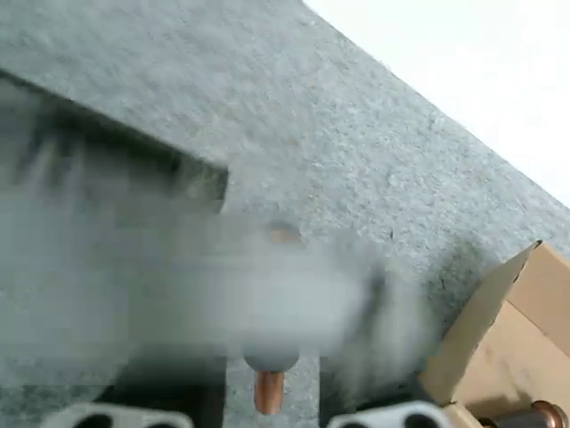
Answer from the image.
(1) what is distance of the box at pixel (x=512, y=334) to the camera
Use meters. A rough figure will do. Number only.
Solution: 0.26
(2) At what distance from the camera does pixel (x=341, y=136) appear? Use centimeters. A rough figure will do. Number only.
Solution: 33
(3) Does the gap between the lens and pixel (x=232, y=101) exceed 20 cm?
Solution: Yep.
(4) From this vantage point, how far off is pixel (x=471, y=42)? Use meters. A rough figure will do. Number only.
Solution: 0.38
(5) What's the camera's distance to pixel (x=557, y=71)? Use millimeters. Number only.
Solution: 355
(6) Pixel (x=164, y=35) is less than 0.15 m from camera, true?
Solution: Nope.
